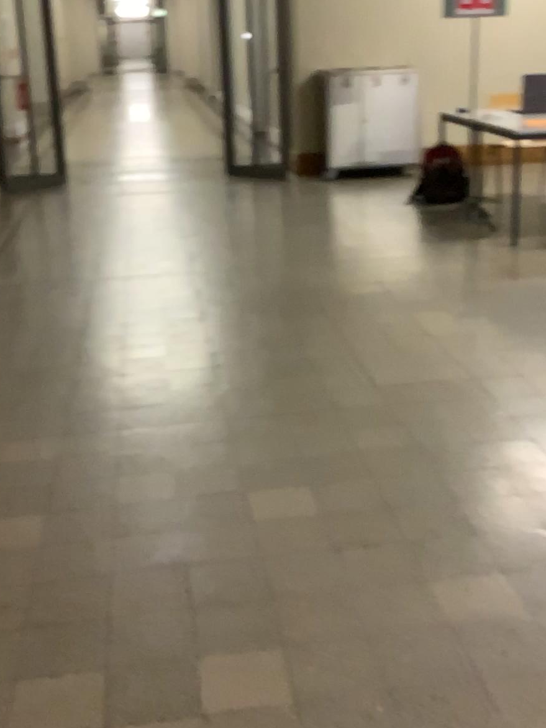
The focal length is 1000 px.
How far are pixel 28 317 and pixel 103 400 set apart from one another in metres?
1.23

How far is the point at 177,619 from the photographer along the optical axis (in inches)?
96.1

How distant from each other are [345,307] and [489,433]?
1.60 meters

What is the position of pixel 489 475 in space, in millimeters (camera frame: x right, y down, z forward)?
(674, 344, 3128)

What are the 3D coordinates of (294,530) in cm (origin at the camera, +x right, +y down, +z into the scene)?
(6, 46, 283)

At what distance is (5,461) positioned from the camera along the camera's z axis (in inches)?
132

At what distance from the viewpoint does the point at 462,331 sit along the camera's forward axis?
177 inches

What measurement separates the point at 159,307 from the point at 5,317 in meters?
0.74

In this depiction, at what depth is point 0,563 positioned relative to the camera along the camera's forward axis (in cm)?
272

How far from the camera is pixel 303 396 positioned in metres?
3.82

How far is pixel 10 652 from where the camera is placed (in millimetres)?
2343

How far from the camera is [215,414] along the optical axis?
12.0 ft

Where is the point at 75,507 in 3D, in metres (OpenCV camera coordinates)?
(-0.58, 0.42, 3.00)

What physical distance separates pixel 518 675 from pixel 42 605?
1.14 m

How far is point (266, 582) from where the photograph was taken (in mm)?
2585

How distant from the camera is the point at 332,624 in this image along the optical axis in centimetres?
241
